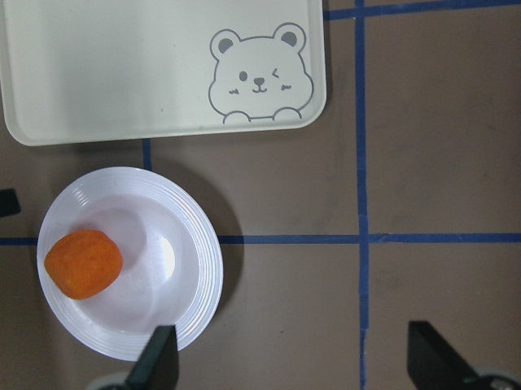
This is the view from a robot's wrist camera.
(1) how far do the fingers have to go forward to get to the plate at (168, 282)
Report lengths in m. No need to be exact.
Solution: around 0.28 m
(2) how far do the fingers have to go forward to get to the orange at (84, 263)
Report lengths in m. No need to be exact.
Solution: around 0.23 m
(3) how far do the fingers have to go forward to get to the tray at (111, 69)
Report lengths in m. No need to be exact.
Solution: around 0.29 m
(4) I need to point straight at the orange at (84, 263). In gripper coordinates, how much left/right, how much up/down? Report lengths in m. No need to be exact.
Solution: left 0.20 m, then down 0.03 m
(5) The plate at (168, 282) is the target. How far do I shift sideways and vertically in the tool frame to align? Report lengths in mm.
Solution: left 124 mm, then down 72 mm
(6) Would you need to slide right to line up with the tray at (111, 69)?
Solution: no
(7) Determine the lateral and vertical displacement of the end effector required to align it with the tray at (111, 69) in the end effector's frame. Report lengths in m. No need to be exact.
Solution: left 0.19 m, then up 0.18 m
